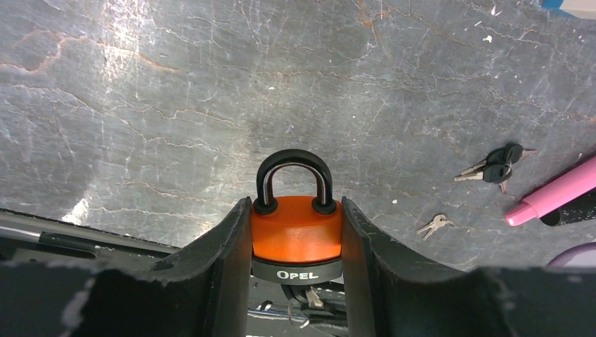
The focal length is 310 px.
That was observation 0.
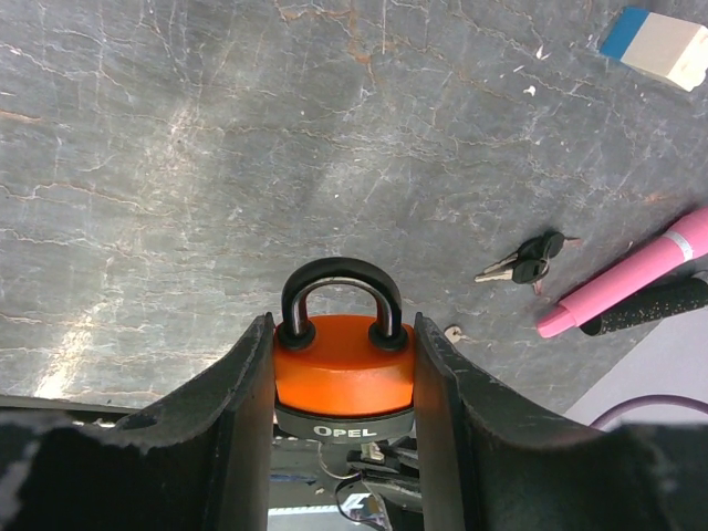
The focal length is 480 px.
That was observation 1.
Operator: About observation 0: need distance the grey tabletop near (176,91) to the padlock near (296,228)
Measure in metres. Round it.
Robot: 0.18
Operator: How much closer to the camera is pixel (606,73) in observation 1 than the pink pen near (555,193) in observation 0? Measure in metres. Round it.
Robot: 0.07
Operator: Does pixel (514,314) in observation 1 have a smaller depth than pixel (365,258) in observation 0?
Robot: no
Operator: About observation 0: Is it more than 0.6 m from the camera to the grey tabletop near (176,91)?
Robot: no
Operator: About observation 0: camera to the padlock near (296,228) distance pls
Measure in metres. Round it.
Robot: 0.14
